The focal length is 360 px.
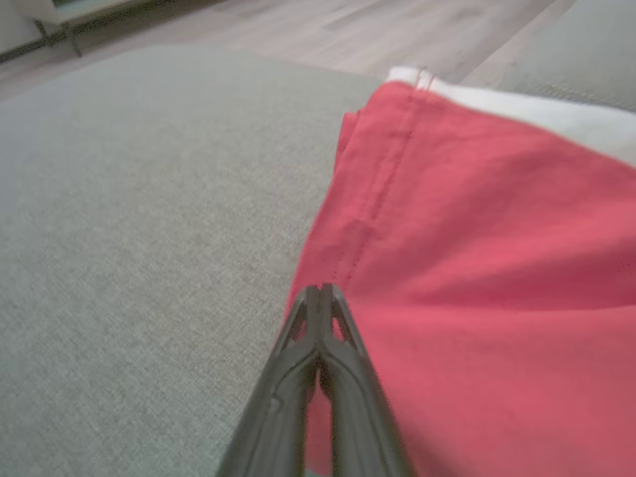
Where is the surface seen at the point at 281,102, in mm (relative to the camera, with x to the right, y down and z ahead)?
(-31, -114, 308)

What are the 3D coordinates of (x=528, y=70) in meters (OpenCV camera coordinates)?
(0.253, -0.202, 0.439)

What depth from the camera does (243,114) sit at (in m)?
0.292

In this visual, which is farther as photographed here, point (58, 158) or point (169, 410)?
point (58, 158)

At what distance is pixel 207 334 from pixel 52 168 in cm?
21.2

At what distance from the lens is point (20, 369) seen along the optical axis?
0.145 metres

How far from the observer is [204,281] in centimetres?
16.4

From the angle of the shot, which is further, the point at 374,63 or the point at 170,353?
the point at 374,63

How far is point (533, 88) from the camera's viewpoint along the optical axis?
406mm

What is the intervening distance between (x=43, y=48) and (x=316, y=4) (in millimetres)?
1439

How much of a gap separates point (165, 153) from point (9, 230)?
0.355 feet

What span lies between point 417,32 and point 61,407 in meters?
1.838

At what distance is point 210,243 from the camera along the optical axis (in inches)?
7.14

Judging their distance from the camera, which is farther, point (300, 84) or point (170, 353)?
point (300, 84)

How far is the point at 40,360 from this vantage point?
147 millimetres

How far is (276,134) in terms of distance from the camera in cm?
26.1

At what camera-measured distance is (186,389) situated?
0.128 meters

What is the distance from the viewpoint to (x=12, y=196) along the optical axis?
0.243m

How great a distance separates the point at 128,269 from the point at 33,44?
2.199 meters

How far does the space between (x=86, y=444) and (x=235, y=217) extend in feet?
0.395

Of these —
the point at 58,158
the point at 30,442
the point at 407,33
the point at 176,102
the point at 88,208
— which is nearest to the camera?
the point at 30,442

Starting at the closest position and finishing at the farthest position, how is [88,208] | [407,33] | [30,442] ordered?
[30,442] < [88,208] < [407,33]

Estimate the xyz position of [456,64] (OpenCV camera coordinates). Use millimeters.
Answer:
(500, -626, 1328)
